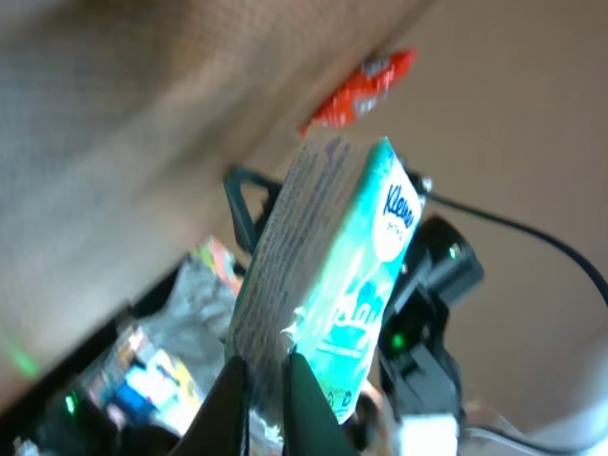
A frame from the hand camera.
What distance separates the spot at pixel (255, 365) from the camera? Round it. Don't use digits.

Four inches.

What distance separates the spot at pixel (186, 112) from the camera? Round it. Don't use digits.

Five inches.

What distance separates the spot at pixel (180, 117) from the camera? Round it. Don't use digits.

Five inches.

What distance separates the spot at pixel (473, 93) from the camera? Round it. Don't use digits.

Twenty-eight inches.

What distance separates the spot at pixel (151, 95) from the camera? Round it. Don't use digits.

Four inches.

